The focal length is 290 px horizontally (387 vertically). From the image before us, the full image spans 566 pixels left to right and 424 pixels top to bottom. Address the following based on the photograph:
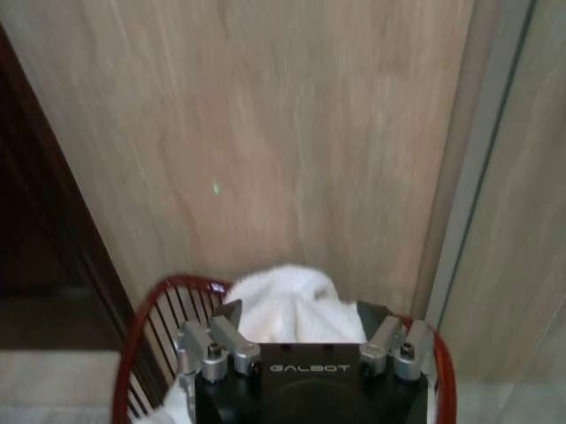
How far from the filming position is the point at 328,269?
439mm

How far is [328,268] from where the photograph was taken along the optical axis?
0.438 meters

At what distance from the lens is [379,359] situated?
0.124 m

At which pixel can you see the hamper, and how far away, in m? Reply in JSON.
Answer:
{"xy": [186, 282], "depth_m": 0.443}

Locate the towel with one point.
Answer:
[287, 296]
